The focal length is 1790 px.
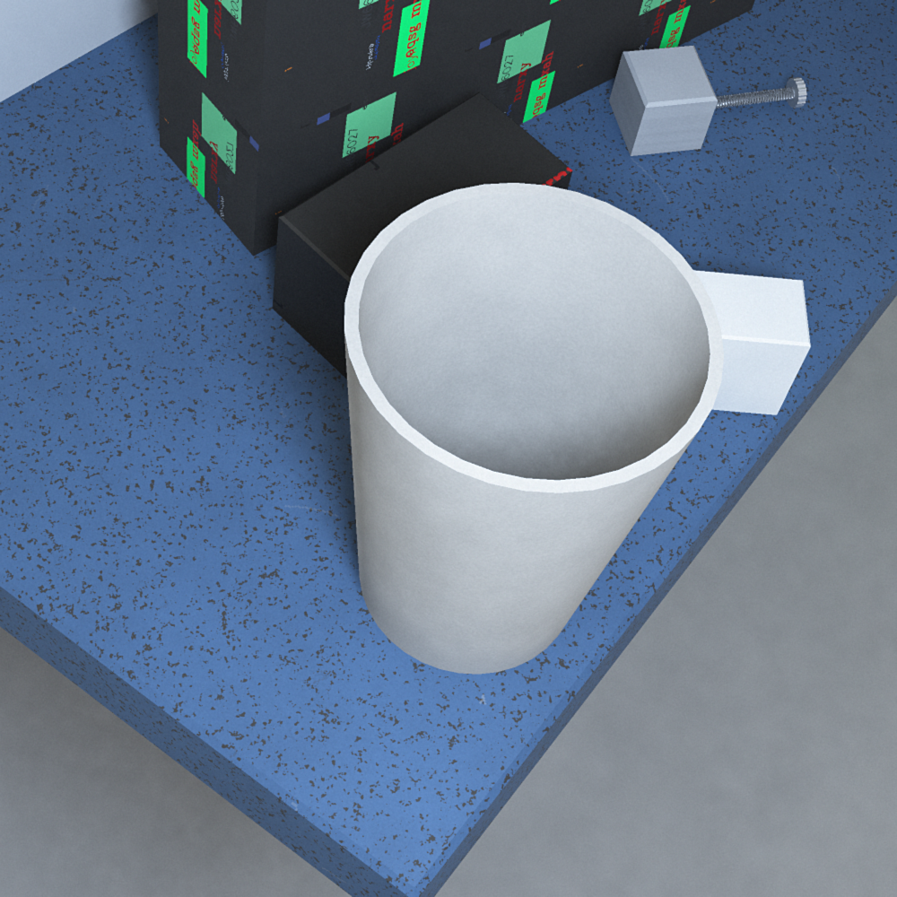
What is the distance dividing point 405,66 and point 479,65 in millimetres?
32

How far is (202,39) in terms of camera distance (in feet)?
1.574

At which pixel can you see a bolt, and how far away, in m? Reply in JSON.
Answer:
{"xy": [788, 93], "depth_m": 0.578}

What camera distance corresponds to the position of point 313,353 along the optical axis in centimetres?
50.6

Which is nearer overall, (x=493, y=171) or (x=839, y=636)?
(x=493, y=171)

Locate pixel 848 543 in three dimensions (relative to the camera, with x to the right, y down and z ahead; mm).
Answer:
(298, 71, 1337)

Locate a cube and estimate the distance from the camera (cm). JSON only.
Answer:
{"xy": [662, 100], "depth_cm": 54.4}

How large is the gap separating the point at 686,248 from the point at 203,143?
5.85 inches

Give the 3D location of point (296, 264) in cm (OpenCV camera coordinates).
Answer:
(-4.1, -5.0, 48.6)

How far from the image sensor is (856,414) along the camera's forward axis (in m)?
1.403

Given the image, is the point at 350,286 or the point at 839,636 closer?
the point at 350,286

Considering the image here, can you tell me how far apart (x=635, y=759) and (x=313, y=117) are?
2.648ft

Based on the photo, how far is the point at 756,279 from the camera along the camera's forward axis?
0.496 m

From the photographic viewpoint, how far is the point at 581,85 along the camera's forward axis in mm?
570

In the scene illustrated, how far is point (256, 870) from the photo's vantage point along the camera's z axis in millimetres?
1144

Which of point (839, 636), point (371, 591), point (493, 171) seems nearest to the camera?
point (371, 591)

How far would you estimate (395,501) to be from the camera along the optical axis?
1.284 feet

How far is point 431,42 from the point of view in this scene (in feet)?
1.634
